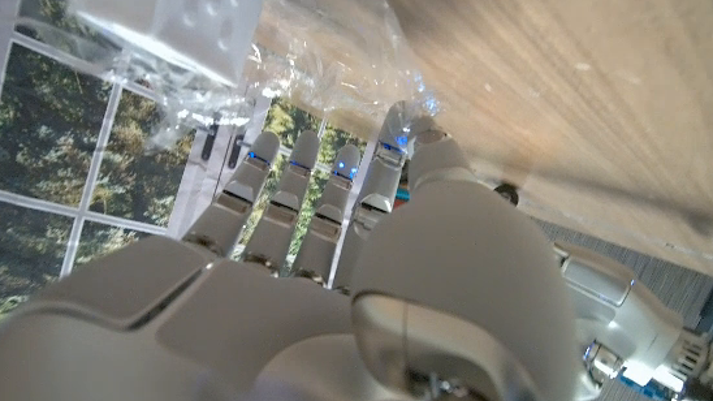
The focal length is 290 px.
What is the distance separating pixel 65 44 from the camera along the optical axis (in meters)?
0.395

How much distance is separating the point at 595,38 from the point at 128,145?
1.857ft

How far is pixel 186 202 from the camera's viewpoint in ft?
1.659

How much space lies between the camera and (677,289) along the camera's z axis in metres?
1.320

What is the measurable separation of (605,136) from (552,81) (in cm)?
6.2

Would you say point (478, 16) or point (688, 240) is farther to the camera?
point (688, 240)

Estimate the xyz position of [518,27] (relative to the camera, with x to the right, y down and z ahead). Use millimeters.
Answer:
(62, -61, 114)

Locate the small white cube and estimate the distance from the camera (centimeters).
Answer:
(167, 13), 11.8 centimeters

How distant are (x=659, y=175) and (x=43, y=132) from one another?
2.231 ft

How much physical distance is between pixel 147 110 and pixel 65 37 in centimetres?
12.0

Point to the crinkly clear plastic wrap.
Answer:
(315,70)

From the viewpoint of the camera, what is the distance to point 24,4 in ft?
1.213

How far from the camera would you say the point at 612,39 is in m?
0.102

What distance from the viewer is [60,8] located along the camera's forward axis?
386mm

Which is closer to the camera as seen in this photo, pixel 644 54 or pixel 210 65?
pixel 644 54

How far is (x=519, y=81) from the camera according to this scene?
0.151 m

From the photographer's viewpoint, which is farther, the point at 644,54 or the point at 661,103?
the point at 661,103

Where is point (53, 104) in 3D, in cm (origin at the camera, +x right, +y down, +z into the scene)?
(-43.1, -12.6, 40.1)

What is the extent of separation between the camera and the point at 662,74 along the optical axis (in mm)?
108
